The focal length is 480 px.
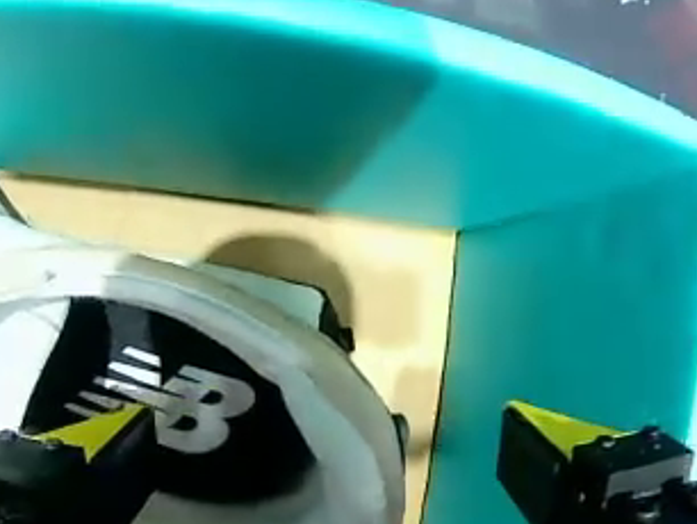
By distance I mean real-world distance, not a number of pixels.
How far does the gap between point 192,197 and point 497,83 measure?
5.63 inches

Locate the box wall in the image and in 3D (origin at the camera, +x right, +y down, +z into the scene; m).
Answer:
[570, 308], at (0.067, 0.014, 0.134)

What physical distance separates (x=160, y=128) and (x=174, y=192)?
7.9 centimetres

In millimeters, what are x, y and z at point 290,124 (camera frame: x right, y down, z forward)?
(-13, -30, 102)

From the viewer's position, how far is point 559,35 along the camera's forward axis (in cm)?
24.7

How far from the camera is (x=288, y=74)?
0.257ft

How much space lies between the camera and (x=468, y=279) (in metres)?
0.201

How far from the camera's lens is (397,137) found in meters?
0.104

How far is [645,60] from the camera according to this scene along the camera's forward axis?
268mm

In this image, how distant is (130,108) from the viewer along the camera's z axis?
0.318 ft

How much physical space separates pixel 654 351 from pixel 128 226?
7.29 inches

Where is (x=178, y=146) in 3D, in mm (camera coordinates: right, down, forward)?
(-47, -32, 125)

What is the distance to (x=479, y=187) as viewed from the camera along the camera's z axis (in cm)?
13.8

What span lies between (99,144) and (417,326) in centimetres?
14.7

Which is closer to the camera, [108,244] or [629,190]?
[629,190]

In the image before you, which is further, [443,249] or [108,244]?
[443,249]

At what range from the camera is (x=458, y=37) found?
69 millimetres

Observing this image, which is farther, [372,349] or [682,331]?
[372,349]
